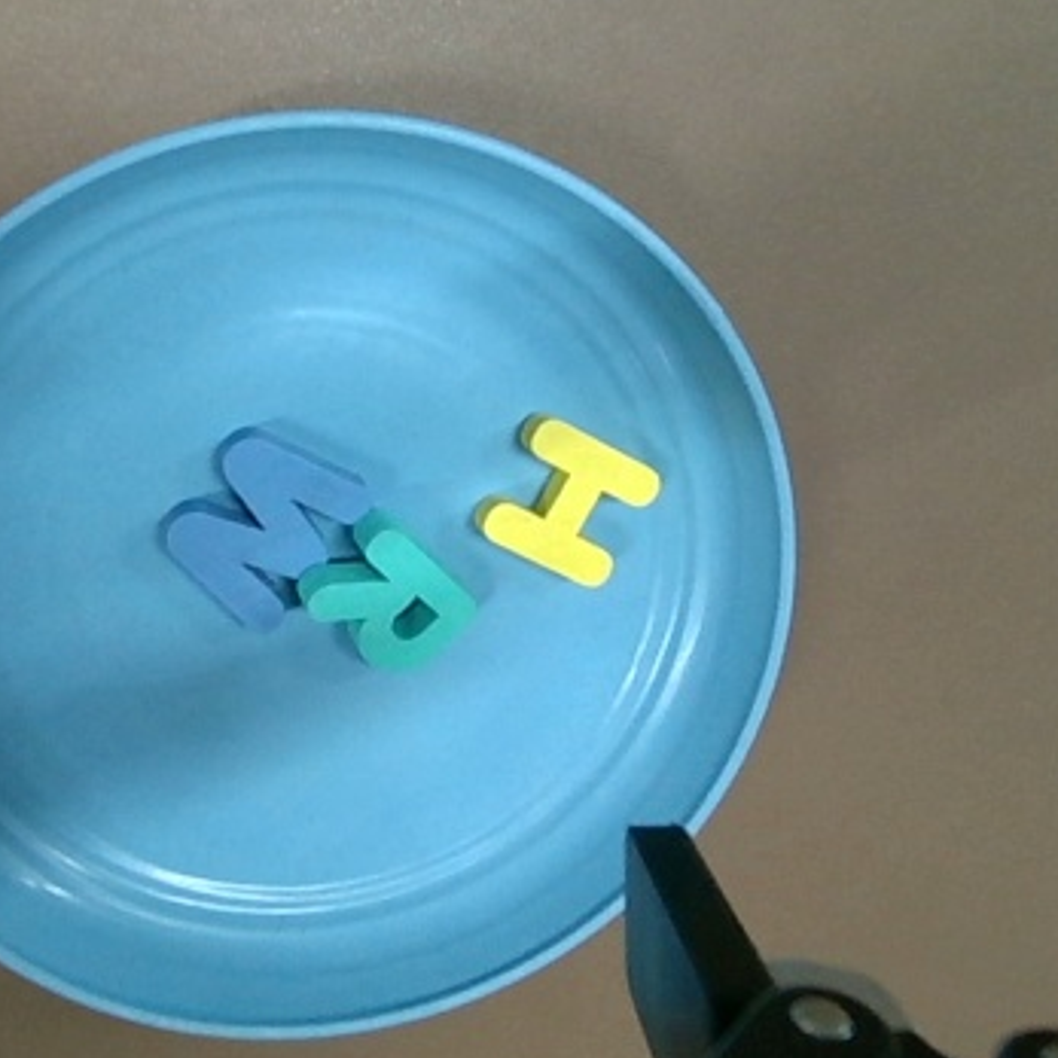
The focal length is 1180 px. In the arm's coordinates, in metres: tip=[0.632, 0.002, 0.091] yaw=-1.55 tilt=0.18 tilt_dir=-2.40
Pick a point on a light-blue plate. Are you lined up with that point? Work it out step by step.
Light-blue plate: pixel (297, 599)
Going straight down, the gripper lands at: (255, 602)
Offset right in the picture ~ 0.010 m
Offset up in the picture ~ -0.002 m
Picture right, in the arm's axes = (cos(yaw), sin(yaw)) = (cos(-1.55), sin(-1.55)) = (0.021, -1.000)
Picture up, in the arm's axes = (-sin(yaw), cos(yaw)) = (1.000, 0.021)
Move = offset right * picture right + offset up * picture up = 0.010 * (0.021, -1.000) + (-0.002) * (1.000, 0.021) = (-0.002, -0.010) m
New position = tip + move = (0.632, 0.002) + (-0.002, -0.010) = (0.630, -0.008) m
Distance to move = sqrt((-0.002)**2 + (-0.010)**2) = 0.010 m
Lined up (within 0.02 m)? 0.010 < 0.02, so yes
